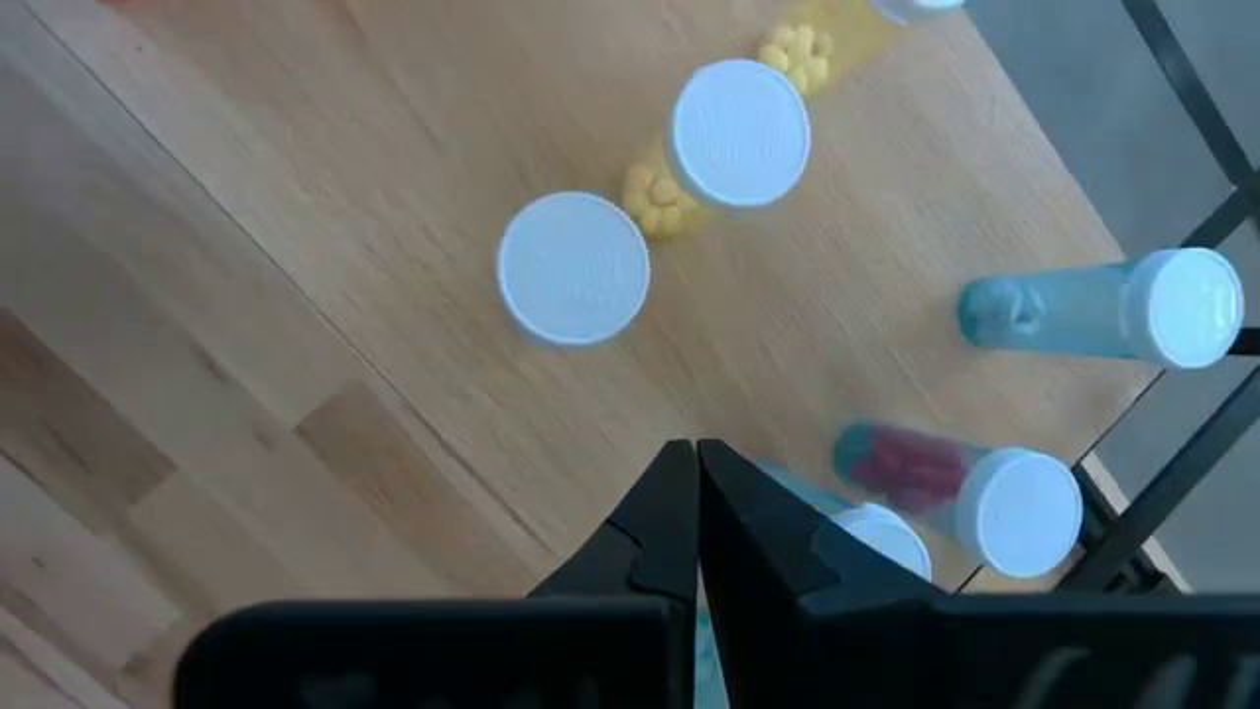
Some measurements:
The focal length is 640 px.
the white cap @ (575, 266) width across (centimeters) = 2.5
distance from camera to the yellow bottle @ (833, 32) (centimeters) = 15.0
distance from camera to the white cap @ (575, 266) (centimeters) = 10.8
